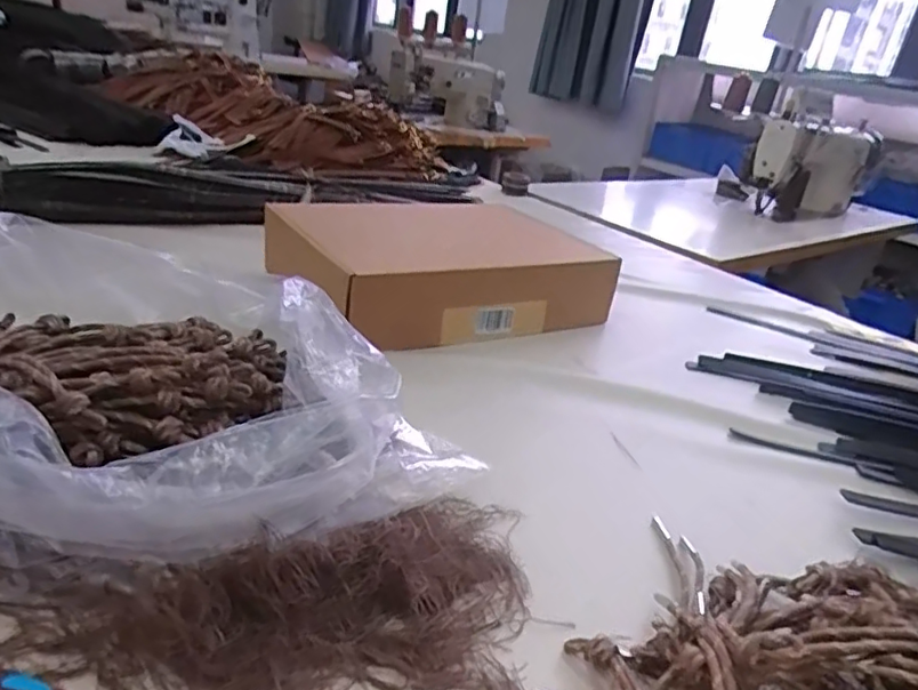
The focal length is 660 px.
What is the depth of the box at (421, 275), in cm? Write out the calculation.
Opposite edges: (267, 270), (620, 270)
Physical size ≈ 45.1 cm
Apparent size = 620 - 267 = 353 px
Depth = focal length · physical size / apparent size = 660 · 45.1 / 353 = 84.3 cm
